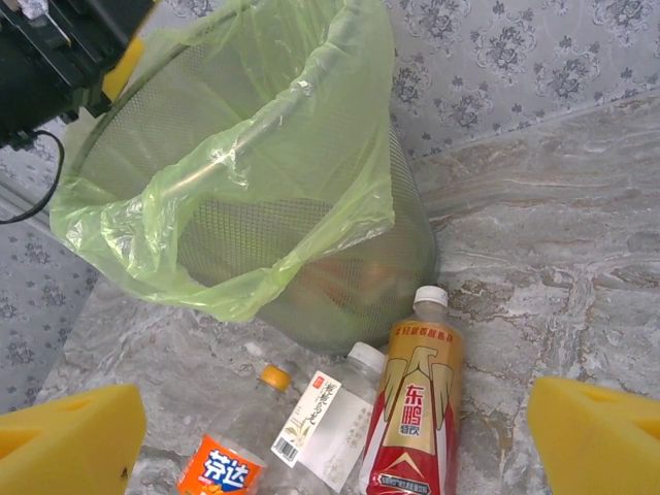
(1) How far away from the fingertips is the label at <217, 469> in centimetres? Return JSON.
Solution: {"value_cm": 31.7}
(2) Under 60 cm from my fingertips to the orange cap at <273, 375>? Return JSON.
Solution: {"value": true}
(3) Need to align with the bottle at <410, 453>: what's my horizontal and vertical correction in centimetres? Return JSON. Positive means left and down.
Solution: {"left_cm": -5.6, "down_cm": 18.1}
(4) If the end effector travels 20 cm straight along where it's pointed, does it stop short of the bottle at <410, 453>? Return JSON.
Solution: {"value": false}
